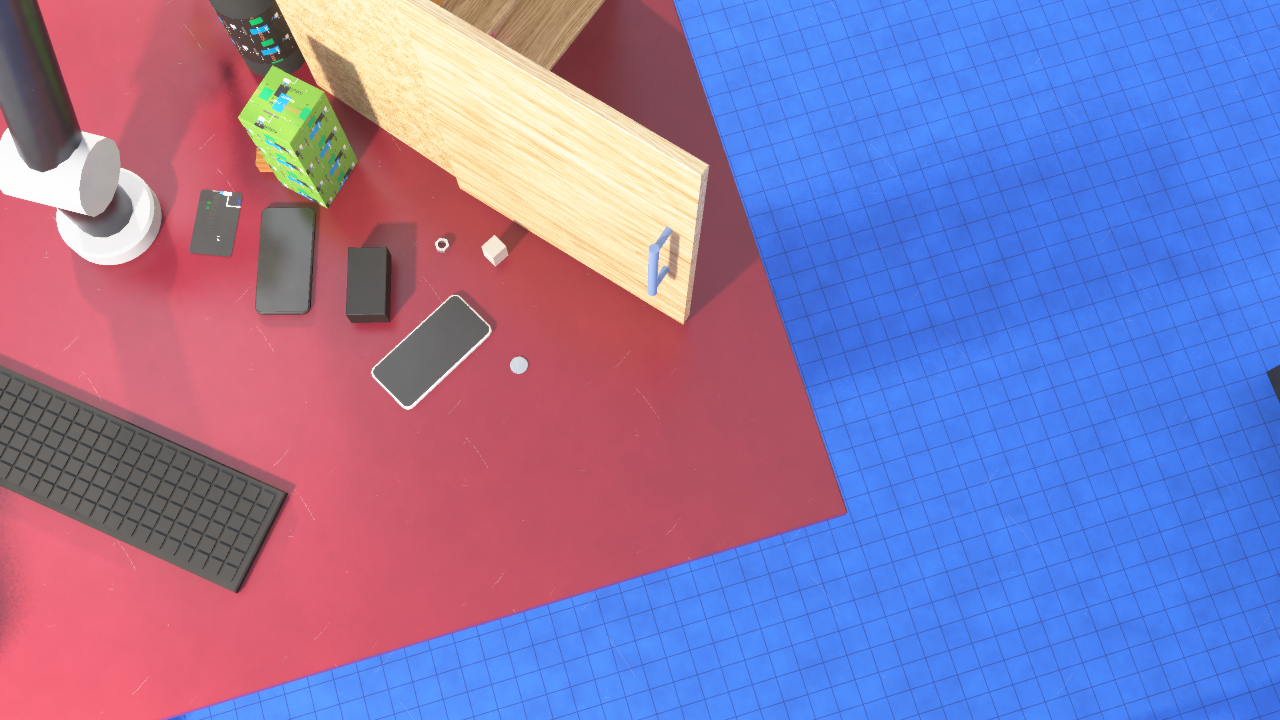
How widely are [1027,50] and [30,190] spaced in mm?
1903

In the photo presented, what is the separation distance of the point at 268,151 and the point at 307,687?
1.117m

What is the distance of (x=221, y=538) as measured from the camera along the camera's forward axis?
161.2 centimetres

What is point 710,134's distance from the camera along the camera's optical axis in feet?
5.796

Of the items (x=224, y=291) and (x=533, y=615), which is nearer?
(x=224, y=291)

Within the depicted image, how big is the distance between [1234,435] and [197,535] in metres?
1.836

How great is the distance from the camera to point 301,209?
1.729m

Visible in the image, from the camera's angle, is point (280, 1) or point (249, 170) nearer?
point (280, 1)

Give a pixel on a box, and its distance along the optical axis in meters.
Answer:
(299, 136), 1.558 meters

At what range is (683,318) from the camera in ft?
5.487

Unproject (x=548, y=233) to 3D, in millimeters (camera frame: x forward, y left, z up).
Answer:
(1689, 113, 156)

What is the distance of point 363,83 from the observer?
1.644m

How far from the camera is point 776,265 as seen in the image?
2.577m

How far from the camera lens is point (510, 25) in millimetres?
1797

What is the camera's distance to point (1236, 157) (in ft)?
8.654

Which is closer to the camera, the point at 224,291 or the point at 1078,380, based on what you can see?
the point at 224,291

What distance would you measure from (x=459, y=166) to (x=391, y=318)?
20.9 centimetres

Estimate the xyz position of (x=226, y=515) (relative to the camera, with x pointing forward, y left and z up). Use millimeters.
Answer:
(1619, 490, -184)
